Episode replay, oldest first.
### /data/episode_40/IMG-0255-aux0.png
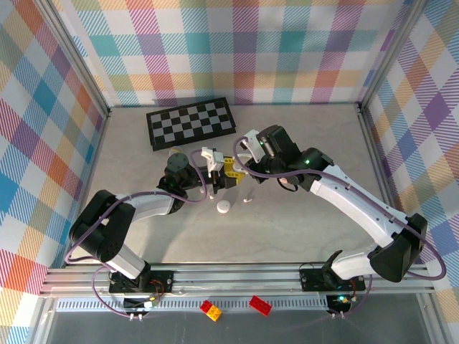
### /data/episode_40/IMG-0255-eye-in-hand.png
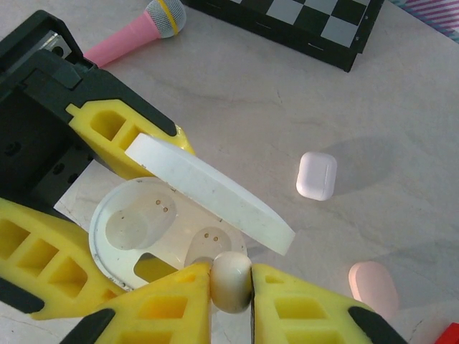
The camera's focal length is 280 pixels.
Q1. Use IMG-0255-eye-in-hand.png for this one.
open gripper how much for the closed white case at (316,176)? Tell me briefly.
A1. 0.044 m wide.

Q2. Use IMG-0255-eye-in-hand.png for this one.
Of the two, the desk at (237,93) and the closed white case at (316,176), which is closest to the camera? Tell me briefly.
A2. The closed white case, by the look of it.

